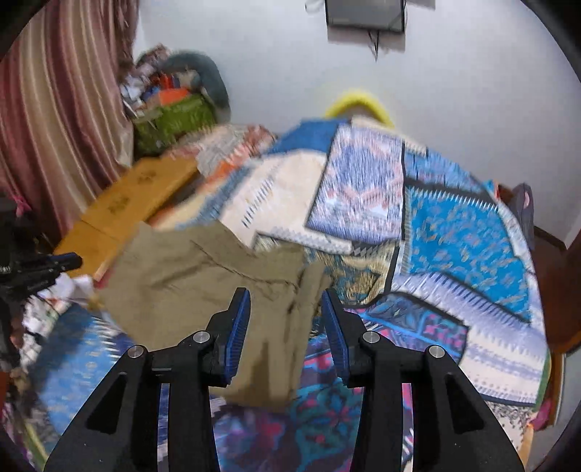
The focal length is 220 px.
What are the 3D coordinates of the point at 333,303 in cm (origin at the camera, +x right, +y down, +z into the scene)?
(2.3, 2.9, 10.1)

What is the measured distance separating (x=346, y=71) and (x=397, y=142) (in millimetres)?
815

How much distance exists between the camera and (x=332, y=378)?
0.558ft

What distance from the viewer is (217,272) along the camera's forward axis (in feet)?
0.819

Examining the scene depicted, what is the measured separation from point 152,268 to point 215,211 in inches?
7.87

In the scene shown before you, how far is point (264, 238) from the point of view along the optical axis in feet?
1.230

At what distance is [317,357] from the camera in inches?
7.30

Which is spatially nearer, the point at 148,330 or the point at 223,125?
the point at 148,330

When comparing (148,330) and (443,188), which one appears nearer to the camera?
(148,330)

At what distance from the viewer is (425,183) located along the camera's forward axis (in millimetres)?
383

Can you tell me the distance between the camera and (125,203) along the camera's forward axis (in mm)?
528

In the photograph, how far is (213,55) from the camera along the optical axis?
3.479ft

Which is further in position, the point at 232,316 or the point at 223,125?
the point at 223,125

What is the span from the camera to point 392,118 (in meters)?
1.019

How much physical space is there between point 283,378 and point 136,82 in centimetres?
185.9

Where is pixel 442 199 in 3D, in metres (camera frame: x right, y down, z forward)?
(0.302, -0.079, 0.346)

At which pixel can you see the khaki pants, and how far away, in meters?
(203, 287), 0.236 meters

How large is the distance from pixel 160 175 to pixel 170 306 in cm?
55.1
